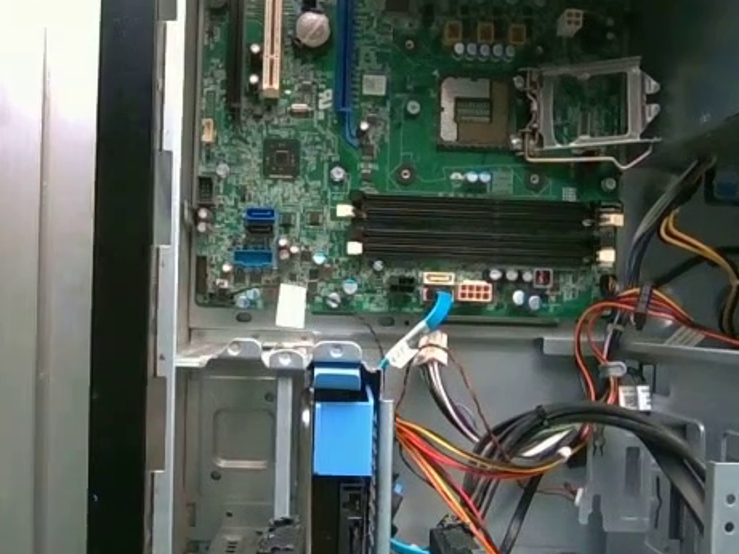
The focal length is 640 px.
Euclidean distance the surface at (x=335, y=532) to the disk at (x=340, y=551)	0.007 metres
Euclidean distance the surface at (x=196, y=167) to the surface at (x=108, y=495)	0.211 metres
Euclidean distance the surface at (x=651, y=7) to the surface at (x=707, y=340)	0.187 metres
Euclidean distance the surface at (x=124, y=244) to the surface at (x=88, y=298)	0.190 metres
